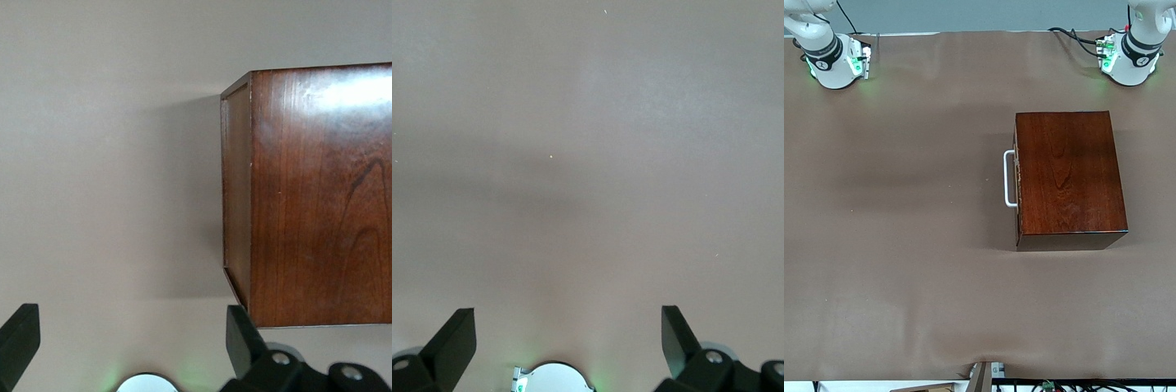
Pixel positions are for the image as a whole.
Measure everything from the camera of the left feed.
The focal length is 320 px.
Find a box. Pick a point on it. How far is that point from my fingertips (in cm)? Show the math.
Where the fingertips would meet: pixel (132, 321), depth ≈ 16.4 cm
Box: pixel (323, 189), depth ≈ 40.4 cm
Ahead = object depth - fingertip depth = 40.4 - 16.4 = 24.0 cm
Right of the fingertips ≈ 22.7 cm
Down from the fingertips ≈ -7.7 cm
Total distance = √(ahead² + right² + down²) = √(24.0² + 22.7² + (-7.7)²) = 33.9 cm
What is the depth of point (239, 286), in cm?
50.1
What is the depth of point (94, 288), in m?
0.670
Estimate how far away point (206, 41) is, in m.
0.572
